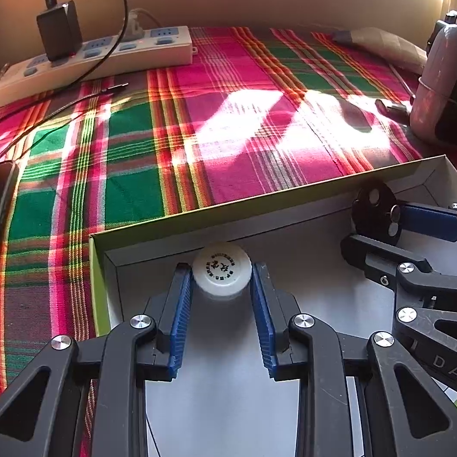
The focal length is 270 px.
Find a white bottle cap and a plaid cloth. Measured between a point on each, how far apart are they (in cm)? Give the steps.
White bottle cap: at (221, 268), depth ≈ 11.6 cm
Plaid cloth: at (267, 111), depth ≈ 21.4 cm
Offset in the image plane ≈ 11.4 cm
Depth offset = 21.4 - 11.6 = 9.8 cm
Distance = √(offset in the image plane² + depth offset²) = √(11.4² + 9.8²) = 15.0 cm
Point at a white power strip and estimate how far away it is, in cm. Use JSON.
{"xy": [167, 47], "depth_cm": 24.2}
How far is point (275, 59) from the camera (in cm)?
28.5
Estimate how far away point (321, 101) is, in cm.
23.0
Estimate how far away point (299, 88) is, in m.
0.247
